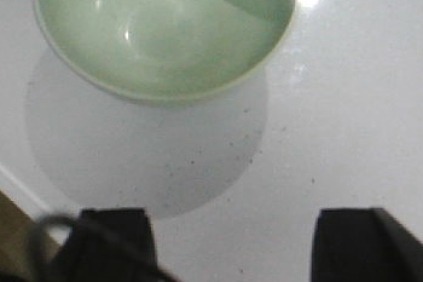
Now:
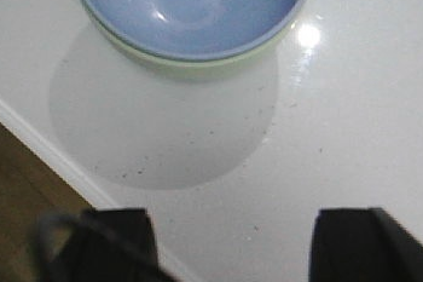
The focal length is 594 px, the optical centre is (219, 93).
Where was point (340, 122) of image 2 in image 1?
[333, 148]
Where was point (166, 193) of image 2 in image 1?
hidden
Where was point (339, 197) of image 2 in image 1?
hidden
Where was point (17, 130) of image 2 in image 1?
out of view
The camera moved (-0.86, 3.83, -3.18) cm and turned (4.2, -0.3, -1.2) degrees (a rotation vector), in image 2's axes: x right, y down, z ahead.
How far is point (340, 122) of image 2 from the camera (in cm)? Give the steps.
In image 1: (333, 148)
Lens distortion: small
Without the rotation = (333, 148) rotated by (-4.2, 0.3, 1.2) degrees = (336, 195)
Disparity in y = 195 - 122 = 73 px
Pixels from centre = 195 - 93 = 102 px
Depth = (focal length * move down - pixels from centre * move ahead) / disparity = (594 * 3.83 - 102 * (-3.18)) / 73 = (2275.02 - (-324.36)) / 73 = 2599.38 / 73 = 35.6 cm
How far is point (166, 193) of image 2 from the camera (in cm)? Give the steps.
In image 1: hidden, so can't triangulate
Depth: about 34.1 cm
